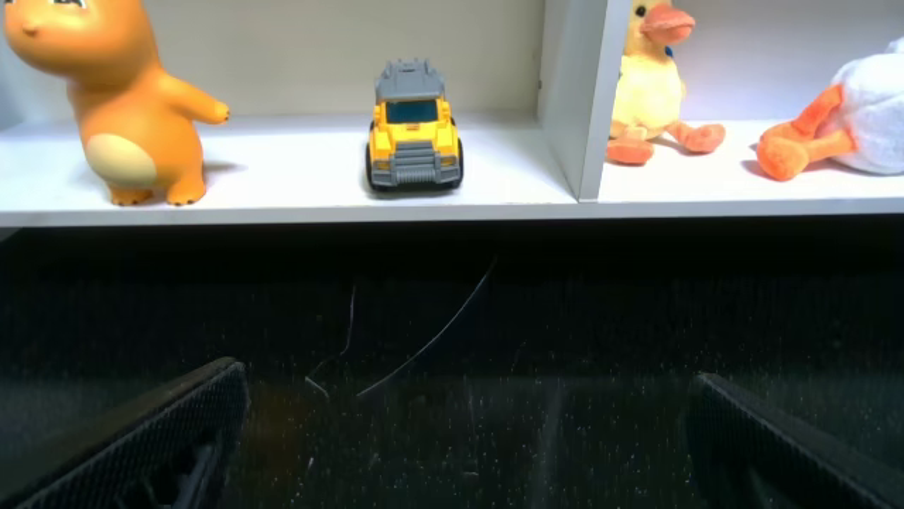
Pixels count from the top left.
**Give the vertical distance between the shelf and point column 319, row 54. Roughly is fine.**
Its height is 0.05 meters.

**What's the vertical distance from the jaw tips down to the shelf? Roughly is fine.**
I'd estimate 0.06 meters.

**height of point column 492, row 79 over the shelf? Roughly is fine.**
It's 0.03 meters up.

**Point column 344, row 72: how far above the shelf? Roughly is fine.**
It's 0.04 meters up.

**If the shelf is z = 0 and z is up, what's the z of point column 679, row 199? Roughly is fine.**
Its height is 0.00 meters.

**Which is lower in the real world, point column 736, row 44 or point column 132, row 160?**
Point column 132, row 160 is lower.

